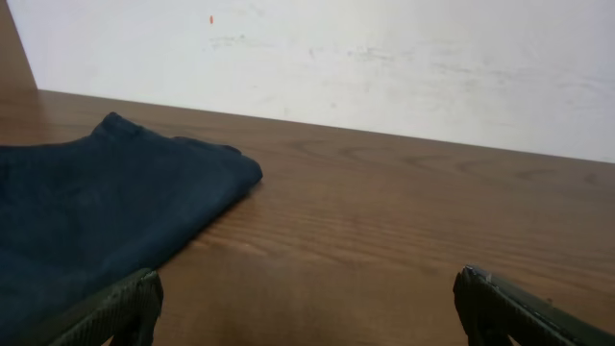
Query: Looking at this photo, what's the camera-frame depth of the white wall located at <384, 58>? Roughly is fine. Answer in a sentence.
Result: The distance from the camera to the white wall located at <384, 58> is 55 cm.
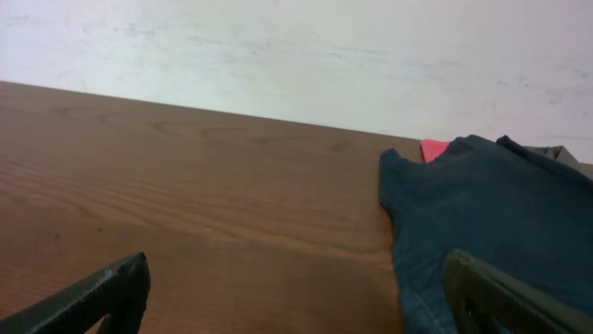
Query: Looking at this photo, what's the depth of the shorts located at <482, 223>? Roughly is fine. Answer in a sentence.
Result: The distance from the camera to the shorts located at <482, 223> is 32 cm.
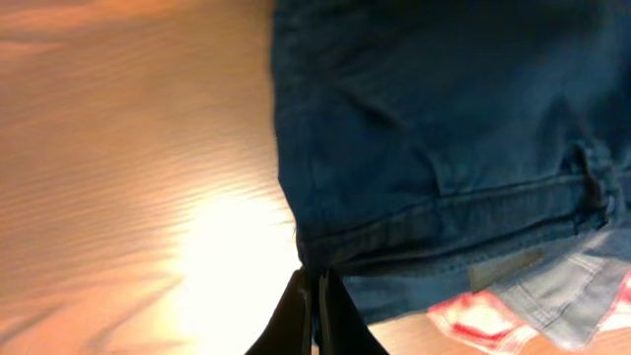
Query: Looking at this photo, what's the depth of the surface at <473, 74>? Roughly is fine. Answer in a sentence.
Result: The distance from the camera to the surface at <473, 74> is 23 cm.
